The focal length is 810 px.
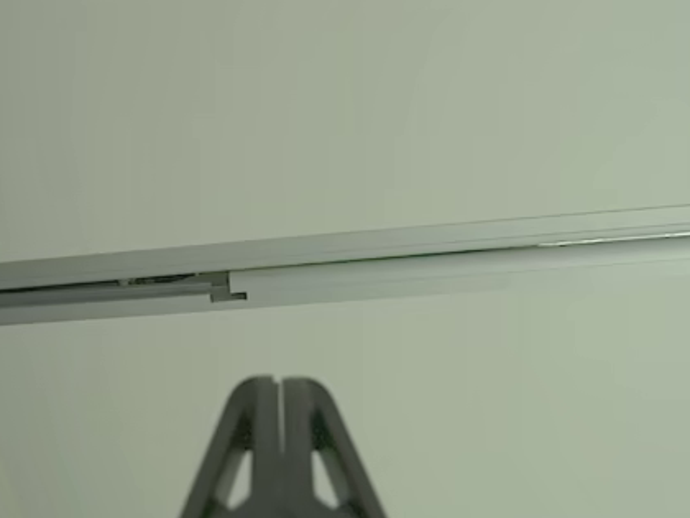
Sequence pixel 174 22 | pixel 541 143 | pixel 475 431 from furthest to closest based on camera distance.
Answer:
pixel 475 431 → pixel 541 143 → pixel 174 22

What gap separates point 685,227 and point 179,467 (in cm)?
55.5

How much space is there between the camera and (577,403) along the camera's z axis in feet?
2.83

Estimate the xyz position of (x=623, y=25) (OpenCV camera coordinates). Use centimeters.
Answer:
(22.7, -19.0, 69.7)

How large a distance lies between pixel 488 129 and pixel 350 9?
158mm

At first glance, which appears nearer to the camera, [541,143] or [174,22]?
[174,22]

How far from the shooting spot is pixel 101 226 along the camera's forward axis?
719mm

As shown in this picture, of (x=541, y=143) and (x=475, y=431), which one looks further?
(x=475, y=431)

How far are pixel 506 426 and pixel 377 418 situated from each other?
0.464ft

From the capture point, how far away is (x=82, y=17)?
2.110ft

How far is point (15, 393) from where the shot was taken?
2.567 feet

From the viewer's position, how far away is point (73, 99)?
26.34 inches

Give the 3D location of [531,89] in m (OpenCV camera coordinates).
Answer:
(0.157, -0.142, 0.712)

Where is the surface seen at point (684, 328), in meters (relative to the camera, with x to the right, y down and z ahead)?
(0.343, 0.071, 0.837)

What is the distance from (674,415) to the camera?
0.88 m

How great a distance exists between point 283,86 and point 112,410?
1.200 ft

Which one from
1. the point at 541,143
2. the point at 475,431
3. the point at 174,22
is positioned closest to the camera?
the point at 174,22

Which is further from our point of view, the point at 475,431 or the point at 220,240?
the point at 475,431

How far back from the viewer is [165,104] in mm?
681

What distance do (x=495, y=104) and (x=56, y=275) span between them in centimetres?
41.8

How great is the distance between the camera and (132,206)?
0.71 meters

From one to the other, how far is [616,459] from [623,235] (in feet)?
0.90

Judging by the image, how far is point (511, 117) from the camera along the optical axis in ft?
2.37
